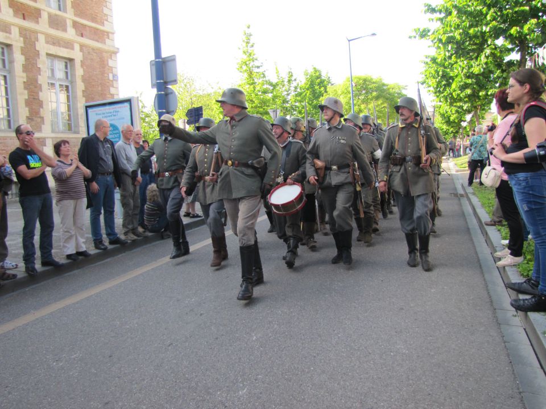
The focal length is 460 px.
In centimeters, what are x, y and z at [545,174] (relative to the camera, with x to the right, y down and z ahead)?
(218, -24, 370)

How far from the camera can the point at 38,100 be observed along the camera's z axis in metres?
17.8

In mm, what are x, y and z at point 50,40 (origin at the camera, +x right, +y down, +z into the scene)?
(-8809, -6491, 18328)

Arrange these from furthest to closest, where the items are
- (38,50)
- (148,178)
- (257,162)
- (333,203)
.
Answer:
(38,50) > (148,178) > (333,203) > (257,162)

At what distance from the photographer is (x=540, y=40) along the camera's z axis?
10.9 meters

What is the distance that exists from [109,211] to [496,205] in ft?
21.3

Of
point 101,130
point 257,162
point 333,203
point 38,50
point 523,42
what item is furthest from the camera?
point 38,50

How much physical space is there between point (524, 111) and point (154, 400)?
3476 millimetres

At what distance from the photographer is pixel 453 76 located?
14859mm

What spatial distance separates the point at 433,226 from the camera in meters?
7.85

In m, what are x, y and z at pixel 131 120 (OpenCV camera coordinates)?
(-3.22, -1.90, 10.51)

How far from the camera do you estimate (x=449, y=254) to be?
629cm

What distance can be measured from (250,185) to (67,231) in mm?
3342

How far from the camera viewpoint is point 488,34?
40.1 ft

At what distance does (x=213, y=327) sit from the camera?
4.02m

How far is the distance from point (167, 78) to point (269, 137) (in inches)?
251

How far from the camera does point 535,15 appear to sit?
11266mm

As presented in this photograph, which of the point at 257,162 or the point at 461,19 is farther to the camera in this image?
the point at 461,19

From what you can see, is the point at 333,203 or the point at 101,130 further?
the point at 101,130

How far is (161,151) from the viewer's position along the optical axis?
727cm

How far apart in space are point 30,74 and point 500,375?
62.4 ft

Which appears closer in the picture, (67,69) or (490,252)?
(490,252)

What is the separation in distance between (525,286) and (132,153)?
694cm
